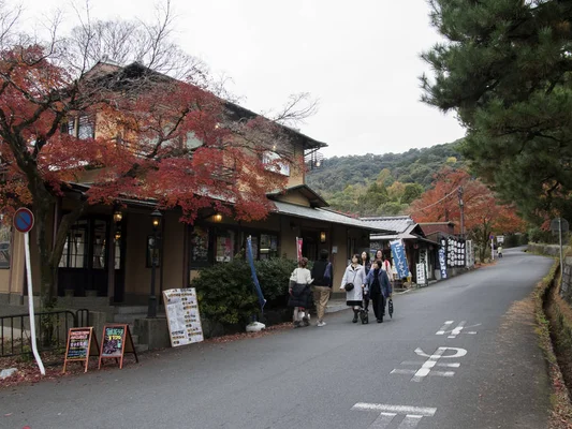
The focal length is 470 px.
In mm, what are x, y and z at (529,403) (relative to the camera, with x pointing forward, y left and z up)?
(5722, -2907, -2262)

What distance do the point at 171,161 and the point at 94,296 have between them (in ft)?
17.9

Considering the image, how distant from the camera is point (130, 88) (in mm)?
9263

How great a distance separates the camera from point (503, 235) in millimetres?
79593

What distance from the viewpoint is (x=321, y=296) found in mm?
12732

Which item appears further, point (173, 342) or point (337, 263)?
point (337, 263)

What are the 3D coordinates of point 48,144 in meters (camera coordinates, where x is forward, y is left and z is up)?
(9.64, 4.87, 1.44)

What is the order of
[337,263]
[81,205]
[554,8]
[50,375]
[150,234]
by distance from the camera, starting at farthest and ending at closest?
[337,263] → [150,234] → [81,205] → [50,375] → [554,8]

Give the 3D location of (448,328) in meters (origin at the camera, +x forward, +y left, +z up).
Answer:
(11.43, -3.88, -2.74)

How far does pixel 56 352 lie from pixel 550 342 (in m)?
10.1

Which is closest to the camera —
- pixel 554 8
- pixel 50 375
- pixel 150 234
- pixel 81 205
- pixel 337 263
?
pixel 554 8

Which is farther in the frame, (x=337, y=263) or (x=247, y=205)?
(x=337, y=263)

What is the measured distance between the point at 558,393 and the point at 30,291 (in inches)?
329

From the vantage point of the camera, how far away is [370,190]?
64987 mm

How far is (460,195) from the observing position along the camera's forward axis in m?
41.8

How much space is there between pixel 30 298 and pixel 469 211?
1631 inches

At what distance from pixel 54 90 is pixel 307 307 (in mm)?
7775

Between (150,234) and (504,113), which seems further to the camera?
(150,234)

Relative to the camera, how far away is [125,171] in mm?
9571

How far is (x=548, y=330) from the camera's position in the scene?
11642mm

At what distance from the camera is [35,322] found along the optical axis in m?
9.97

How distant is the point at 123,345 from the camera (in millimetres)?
8631

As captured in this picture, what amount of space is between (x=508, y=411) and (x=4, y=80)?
8725 mm
